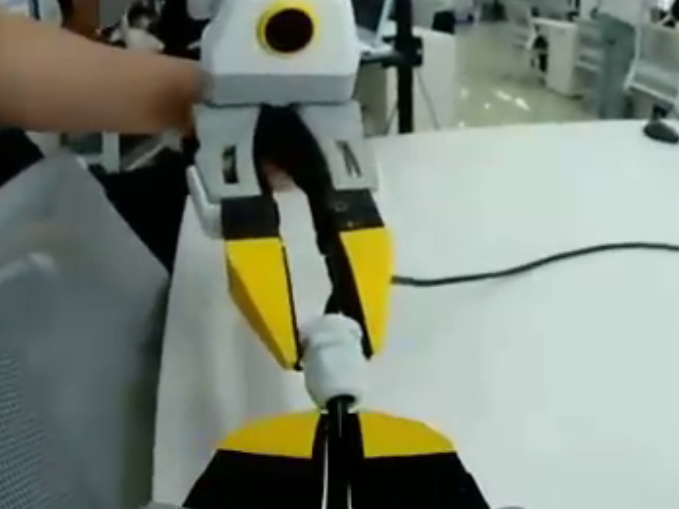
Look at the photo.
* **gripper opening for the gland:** 0.8 inches.
